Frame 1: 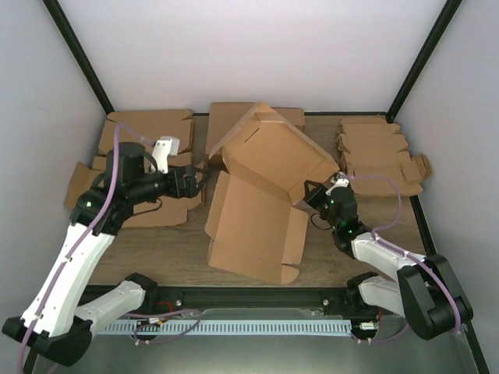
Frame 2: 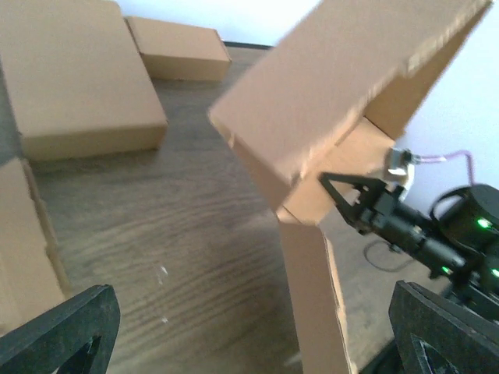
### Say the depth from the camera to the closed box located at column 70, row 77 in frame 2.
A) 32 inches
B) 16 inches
B

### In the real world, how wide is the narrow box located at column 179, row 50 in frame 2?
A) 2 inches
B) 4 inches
B

